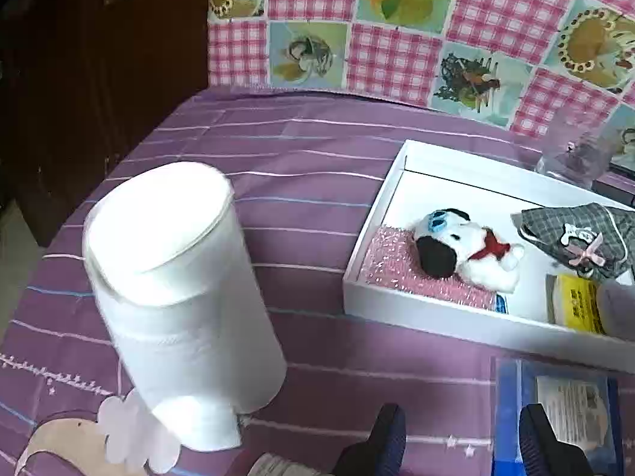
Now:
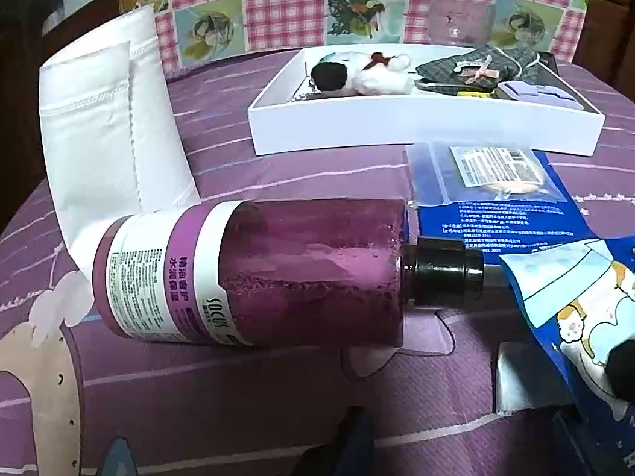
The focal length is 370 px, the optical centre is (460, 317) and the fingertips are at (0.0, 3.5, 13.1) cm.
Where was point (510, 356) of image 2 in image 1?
out of view
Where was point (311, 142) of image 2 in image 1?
[403, 323]
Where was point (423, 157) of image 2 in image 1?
[510, 384]
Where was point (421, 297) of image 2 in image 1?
out of view
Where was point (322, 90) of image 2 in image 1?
[427, 274]
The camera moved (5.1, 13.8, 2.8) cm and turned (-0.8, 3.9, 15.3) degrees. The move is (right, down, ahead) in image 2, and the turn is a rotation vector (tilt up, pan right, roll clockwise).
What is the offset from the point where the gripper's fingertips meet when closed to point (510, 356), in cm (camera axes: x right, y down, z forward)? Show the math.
Match in image 1: out of view, so can't triangulate
Estimated depth ≈ 14.4 cm
Right of the camera = (x - centre x) · depth / focal length = (510 - 460) · 14.4 / 370 = 1.9 cm
Down from the camera = (y - centre y) · depth / focal length = (356 - 317) · 14.4 / 370 = 1.5 cm
From the fingertips = (right, down, depth) - fingertips = (1.9, 1.5, 14.4) - (0.0, 3.5, 13.1) = (1.9, -2.0, 1.3) cm
Would closing now pinch that exact spot? no
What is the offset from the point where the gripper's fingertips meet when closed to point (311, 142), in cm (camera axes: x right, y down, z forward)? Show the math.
Match in image 1: (403, 323)
Lens distortion: too large to triangulate
Estimated depth ≈ 22.7 cm
Right of the camera ≈ -10.6 cm
Down from the camera ≈ -12.5 cm
From the fingertips = (right, down, depth) - fingertips = (-10.6, -12.5, 22.7) - (0.0, 3.5, 13.1) = (-10.6, -16.0, 9.6) cm
Would closing now pinch that exact spot? no
